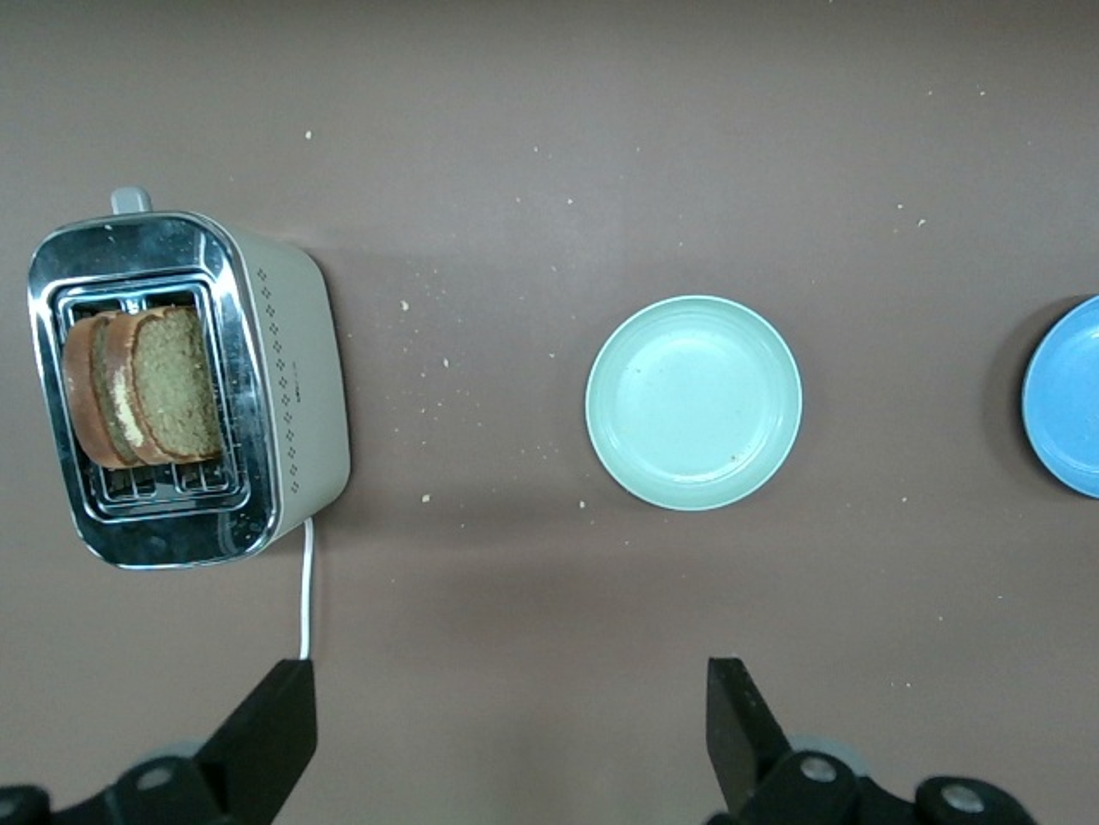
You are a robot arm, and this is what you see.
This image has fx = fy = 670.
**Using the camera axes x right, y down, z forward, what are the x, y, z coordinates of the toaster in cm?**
(-21.1, -9.2, 46.3)

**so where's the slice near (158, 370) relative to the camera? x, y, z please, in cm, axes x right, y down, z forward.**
(-26.0, -3.3, 43.2)

